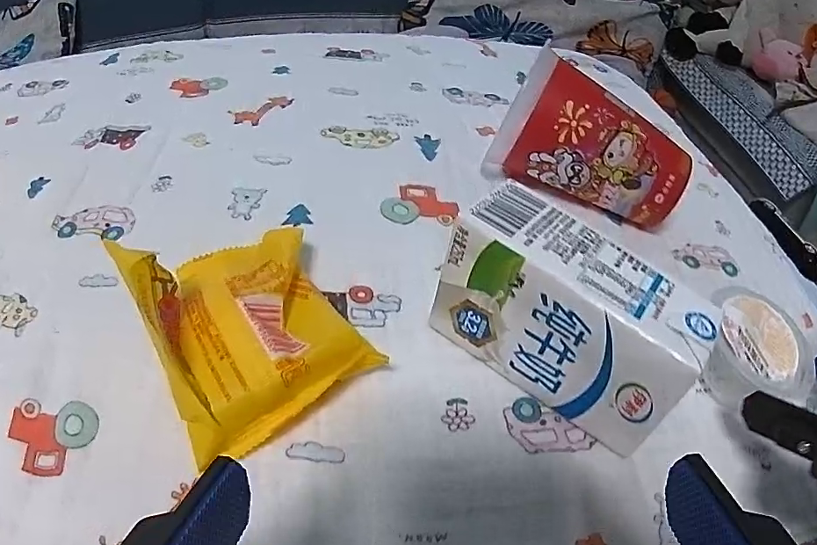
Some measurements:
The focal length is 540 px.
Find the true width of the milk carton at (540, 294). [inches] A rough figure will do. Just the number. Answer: 3
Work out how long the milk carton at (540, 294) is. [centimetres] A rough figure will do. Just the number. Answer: 11
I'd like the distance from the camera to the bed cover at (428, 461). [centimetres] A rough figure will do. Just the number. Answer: 20
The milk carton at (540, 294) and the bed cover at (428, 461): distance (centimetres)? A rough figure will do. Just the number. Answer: 8
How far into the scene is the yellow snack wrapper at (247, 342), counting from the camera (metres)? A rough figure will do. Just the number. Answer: 0.19
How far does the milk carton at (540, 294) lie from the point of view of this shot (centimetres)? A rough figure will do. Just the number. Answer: 20
